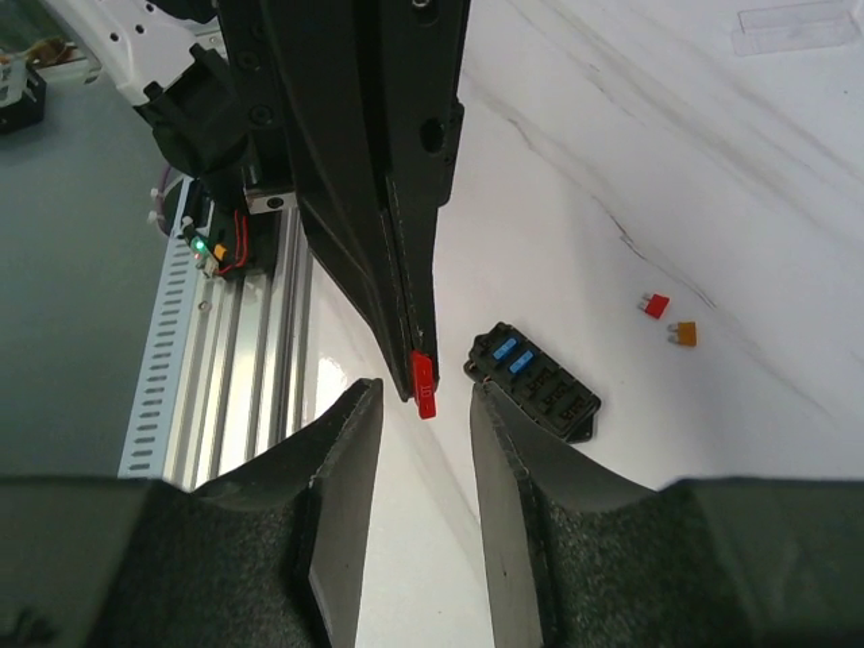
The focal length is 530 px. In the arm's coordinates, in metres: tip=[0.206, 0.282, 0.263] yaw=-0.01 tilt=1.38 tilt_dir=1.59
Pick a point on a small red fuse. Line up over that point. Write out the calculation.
Small red fuse: at (424, 370)
Spot straight below the gripper: (481, 526)
Offset right in the picture ≈ 0.000 m
Offset up in the picture ≈ 0.012 m
Picture right, in the arm's axes = (cos(yaw), sin(yaw)) = (cos(-0.01), sin(-0.01)) = (1.000, -0.010)
Picture up, in the arm's axes = (-sin(yaw), cos(yaw)) = (0.010, 1.000)
Move = offset right × picture right + offset up × picture up = 0.000 × (1.000, -0.010) + 0.012 × (0.010, 1.000) = (0.000, 0.012) m
Target = tip + move = (0.206, 0.282) + (0.000, 0.012) = (0.206, 0.294) m
Distance to move = √(0.000² + 0.012²) = 0.012 m
Lined up before moving (within 0.02 m)? 0.012 < 0.02, so yes
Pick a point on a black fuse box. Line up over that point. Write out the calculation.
Black fuse box: at (505, 358)
Spot straight below the gripper: (481, 526)
Offset right in the picture ≈ 0.023 m
Offset up in the picture ≈ 0.110 m
Picture right, in the arm's axes = (cos(yaw), sin(yaw)) = (cos(-0.01), sin(-0.01)) = (1.000, -0.010)
Picture up, in the arm's axes = (-sin(yaw), cos(yaw)) = (0.010, 1.000)
Move = offset right × picture right + offset up × picture up = 0.023 × (1.000, -0.010) + 0.110 × (0.010, 1.000) = (0.024, 0.110) m
Target = tip + move = (0.206, 0.282) + (0.024, 0.110) = (0.230, 0.392) m
Distance to move = √(0.024² + 0.110²) = 0.113 m
Lined up before moving (within 0.02 m)? 0.113 ≥ 0.02, so no
